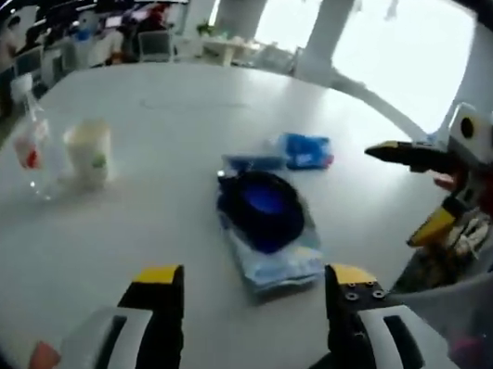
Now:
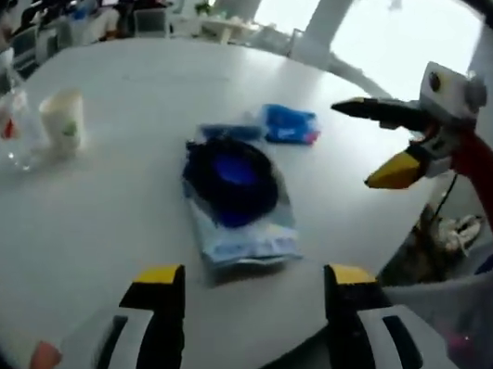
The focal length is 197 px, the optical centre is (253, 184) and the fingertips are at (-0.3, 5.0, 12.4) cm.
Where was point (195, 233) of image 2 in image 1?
[236, 260]
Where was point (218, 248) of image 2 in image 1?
[258, 273]
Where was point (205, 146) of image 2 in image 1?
[238, 179]
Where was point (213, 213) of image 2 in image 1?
[249, 241]
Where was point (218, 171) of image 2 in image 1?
[251, 202]
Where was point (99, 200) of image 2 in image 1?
[136, 233]
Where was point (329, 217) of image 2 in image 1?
[348, 236]
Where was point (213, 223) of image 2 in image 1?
[250, 251]
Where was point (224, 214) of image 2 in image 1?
[259, 242]
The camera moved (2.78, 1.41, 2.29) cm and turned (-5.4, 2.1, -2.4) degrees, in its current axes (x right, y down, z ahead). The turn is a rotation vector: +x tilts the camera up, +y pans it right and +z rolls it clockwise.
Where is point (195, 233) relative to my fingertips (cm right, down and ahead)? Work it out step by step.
Same point in image 1: (236, 260)
Lens distortion: small
Corrected for the turn = (236, 260) rotated by (5.4, -2.1, 2.4) degrees = (227, 239)
Disparity in x = 227 - 195 = 32 px
Pixels from centre = 227 - 253 = -26 px
Depth = (focal length * move right - pixels from centre * move ahead) / disparity = (197 * 2.78 - (-26) * 2.29) / 32 = (547.66 - (-59.54)) / 32 = 607.2 / 32 = 19.0 cm
Right of the camera ≈ -5.8 cm
Down from the camera ≈ 4.9 cm
From the fingertips = (right, down, depth) - fingertips = (-5.8, 4.9, 19.0) - (-0.3, 5.0, 12.4) = (-5.5, -0.1, 6.6) cm
If I closed now, would that point be between the fingertips? no
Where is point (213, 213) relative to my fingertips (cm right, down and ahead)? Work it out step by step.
Same point in image 1: (249, 241)
Lens distortion: small
Corrected for the turn = (249, 241) rotated by (5.4, -2.1, 2.4) degrees = (240, 221)
Disparity in x = 240 - 213 = 27 px
Pixels from centre = 240 - 253 = -13 px
Depth = (focal length * move right - pixels from centre * move ahead) / disparity = (197 * 2.78 - (-13) * 2.29) / 27 = (547.66 - (-29.77)) / 27 = 577.43 / 27 = 21.4 cm
Right of the camera = (x - centre x) * depth / focal length = (213 - 253) * 21.4 / 197 = -4.3 cm
Down from the camera = (y - centre y) * depth / focal length = (213 - 184) * 21.4 / 197 = 3.2 cm
From the fingertips = (right, down, depth) - fingertips = (-4.3, 3.2, 21.4) - (-0.3, 5.0, 12.4) = (-4.0, -1.8, 9.0) cm
If I closed now, would that point be between the fingertips? no
